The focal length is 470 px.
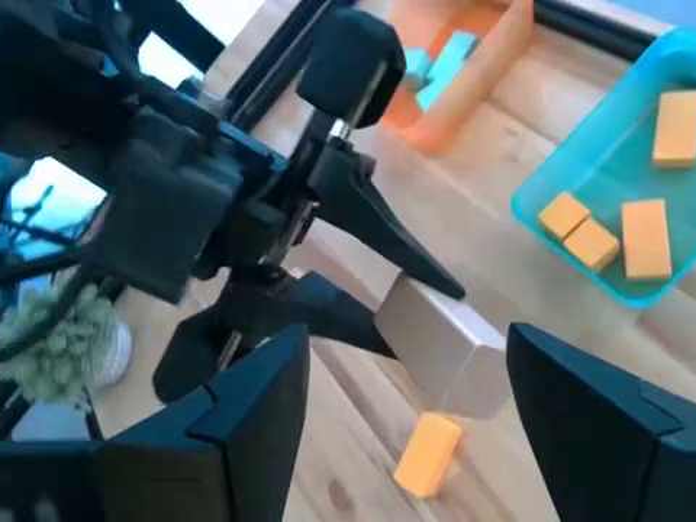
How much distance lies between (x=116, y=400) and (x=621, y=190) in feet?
2.151

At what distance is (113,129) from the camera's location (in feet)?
0.632

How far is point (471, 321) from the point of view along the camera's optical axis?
7.09 inches

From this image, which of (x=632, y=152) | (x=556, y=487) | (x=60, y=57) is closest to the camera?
(x=556, y=487)

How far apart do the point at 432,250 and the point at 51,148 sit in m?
0.350

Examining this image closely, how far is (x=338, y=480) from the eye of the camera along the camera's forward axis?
0.446 meters

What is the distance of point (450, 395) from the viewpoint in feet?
0.550

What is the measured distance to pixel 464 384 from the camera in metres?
0.169

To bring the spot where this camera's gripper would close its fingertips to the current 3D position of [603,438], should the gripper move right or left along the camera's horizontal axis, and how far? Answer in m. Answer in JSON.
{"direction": "right", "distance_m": 0.022}

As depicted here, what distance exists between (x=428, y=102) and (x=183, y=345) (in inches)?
14.63

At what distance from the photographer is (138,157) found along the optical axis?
0.494 ft

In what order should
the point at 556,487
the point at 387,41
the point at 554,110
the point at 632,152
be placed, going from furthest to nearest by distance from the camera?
1. the point at 554,110
2. the point at 632,152
3. the point at 387,41
4. the point at 556,487

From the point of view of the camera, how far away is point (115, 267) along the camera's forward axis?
0.160 meters

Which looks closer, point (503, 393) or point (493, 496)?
point (503, 393)

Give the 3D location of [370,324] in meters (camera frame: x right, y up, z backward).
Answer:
(0.011, -0.029, -0.218)

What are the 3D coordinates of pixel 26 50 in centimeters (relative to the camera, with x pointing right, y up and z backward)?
(-9.8, 6.5, -14.8)

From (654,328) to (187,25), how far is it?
3.059 feet

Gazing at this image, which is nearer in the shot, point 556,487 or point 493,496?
point 556,487

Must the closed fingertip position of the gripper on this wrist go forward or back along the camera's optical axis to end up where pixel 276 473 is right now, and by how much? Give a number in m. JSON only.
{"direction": "back", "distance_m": 0.027}

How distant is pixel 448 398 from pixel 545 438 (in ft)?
0.277

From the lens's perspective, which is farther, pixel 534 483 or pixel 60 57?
pixel 534 483

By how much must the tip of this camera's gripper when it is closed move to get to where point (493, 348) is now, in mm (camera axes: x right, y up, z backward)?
(37, -13, -58)

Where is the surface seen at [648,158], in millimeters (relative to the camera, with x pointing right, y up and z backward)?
(253, 86, -382)

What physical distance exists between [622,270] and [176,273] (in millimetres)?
348

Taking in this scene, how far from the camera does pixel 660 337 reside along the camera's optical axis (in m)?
0.344

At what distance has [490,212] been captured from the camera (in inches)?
17.56

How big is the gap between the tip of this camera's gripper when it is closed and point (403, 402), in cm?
34.8
